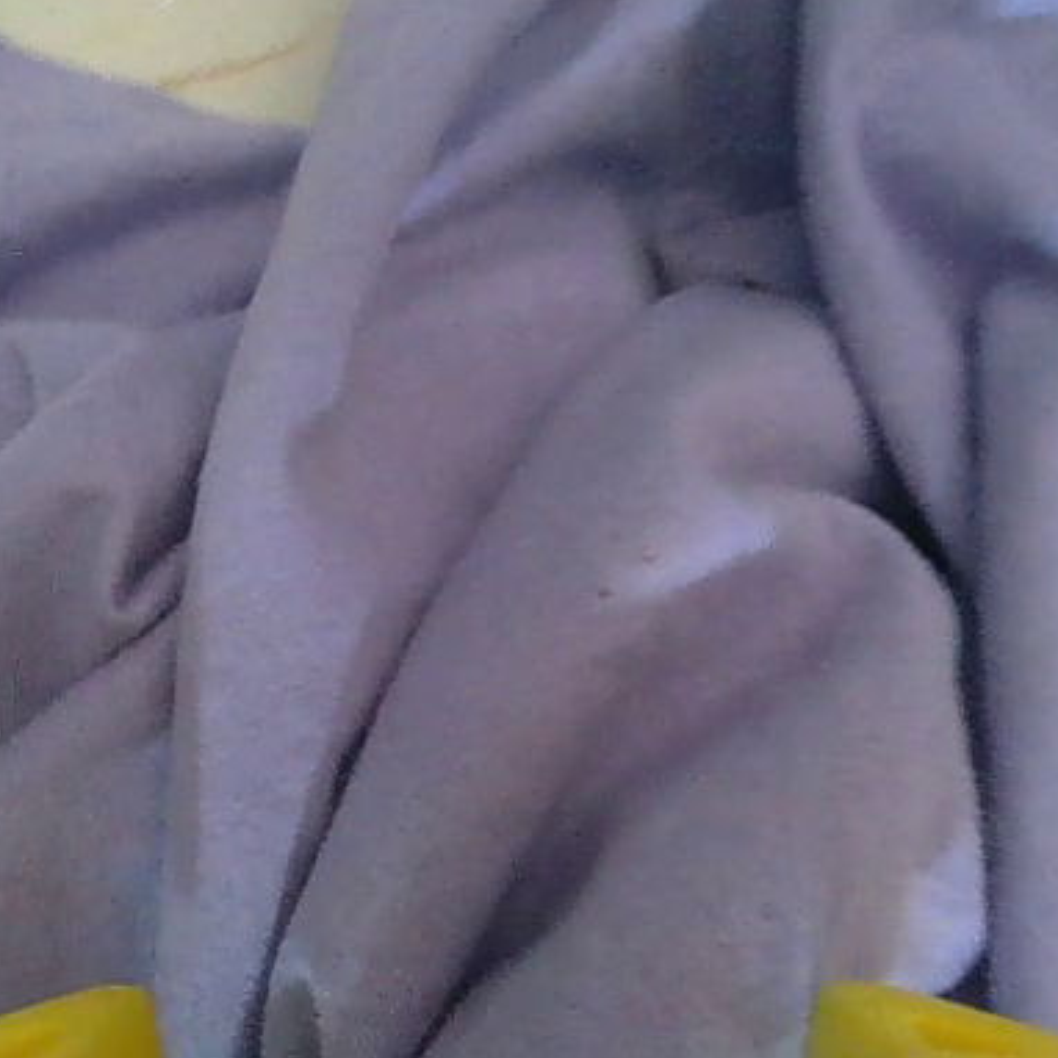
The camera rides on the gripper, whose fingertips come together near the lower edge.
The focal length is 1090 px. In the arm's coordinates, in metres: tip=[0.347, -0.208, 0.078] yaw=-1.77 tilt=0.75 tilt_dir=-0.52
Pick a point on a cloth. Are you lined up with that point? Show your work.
Cloth: pixel (444, 583)
Where the gripper would land, going straight down: (477, 1038)
Gap right in the picture: about 0.001 m
Gap up in the picture: about 0.047 m
Picture right, in the arm's axes = (cos(yaw), sin(yaw)) = (cos(-1.77), sin(-1.77)) = (-0.198, -0.980)
Picture up, in the arm's axes = (-sin(yaw), cos(yaw)) = (0.980, -0.198)
Move = gap right * picture right + gap up * picture up = 0.001 * (-0.198, -0.980) + 0.047 * (0.980, -0.198) = (0.046, -0.010) m
Goal = tip + move = (0.347, -0.208) + (0.046, -0.010) = (0.393, -0.218) m
Distance to move = sqrt(0.046^2 + (-0.010)^2) = 0.047 m
Lined up (within 0.02 m)? 0.047 >= 0.02, so no
